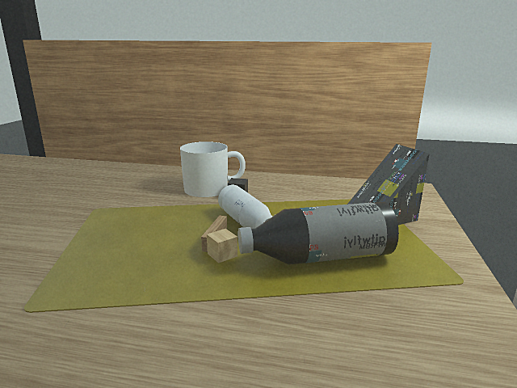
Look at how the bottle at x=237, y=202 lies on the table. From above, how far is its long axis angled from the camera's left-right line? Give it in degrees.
61°

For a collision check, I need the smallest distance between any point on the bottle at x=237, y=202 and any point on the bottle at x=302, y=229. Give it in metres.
0.016 m

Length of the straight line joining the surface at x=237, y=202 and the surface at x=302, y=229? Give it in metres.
0.141 m

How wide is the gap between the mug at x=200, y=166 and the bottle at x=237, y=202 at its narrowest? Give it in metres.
0.071 m

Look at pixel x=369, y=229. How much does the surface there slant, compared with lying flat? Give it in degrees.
63°

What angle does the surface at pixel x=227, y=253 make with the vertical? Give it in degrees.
0°

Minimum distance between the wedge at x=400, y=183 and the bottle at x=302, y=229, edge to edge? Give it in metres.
0.026 m

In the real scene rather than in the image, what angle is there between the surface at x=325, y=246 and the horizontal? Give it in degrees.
90°

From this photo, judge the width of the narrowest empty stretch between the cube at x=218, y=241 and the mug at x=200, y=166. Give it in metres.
0.184 m

